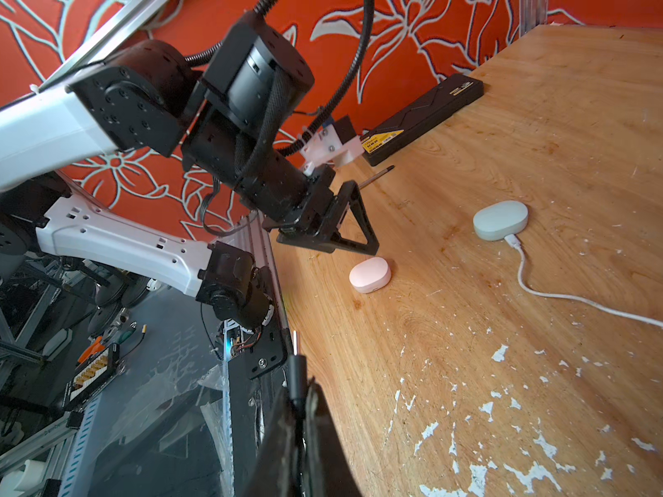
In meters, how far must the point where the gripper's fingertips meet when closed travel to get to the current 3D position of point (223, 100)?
0.204

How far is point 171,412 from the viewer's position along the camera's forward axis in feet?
1.464

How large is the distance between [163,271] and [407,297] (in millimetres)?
332

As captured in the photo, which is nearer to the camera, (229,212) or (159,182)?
(159,182)

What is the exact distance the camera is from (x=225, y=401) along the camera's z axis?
41.7 cm

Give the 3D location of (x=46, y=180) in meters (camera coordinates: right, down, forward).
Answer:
(-0.331, -0.074, 0.285)

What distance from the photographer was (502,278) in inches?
14.33

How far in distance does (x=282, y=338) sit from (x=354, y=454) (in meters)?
0.181

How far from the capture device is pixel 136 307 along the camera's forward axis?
27.00 inches

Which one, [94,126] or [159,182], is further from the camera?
[159,182]

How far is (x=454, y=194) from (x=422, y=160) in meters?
0.113

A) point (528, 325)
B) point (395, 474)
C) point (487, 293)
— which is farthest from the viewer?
point (487, 293)

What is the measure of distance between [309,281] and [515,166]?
0.361 metres

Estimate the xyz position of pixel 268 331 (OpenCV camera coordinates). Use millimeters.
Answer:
(-106, 128, 453)

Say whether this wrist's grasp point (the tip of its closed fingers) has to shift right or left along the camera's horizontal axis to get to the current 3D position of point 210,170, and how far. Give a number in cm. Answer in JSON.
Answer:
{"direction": "left", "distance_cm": 9.6}

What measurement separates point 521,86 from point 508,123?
10.3 centimetres

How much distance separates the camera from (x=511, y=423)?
283 mm

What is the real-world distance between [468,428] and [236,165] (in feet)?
1.047

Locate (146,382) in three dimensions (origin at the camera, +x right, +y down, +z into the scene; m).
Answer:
(-0.363, 0.246, 0.512)

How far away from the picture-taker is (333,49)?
1.872ft

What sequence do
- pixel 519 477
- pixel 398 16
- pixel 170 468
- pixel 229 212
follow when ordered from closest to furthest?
pixel 519 477 → pixel 170 468 → pixel 398 16 → pixel 229 212

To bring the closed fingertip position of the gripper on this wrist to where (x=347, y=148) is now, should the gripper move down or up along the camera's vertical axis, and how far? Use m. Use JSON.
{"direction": "up", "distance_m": 0.141}

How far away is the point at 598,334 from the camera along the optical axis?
299 millimetres

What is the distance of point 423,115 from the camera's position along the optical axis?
0.591m

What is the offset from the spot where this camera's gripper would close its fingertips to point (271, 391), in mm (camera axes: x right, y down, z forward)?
(-78, 144, 303)

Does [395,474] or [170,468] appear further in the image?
[170,468]

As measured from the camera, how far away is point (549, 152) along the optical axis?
17.36 inches
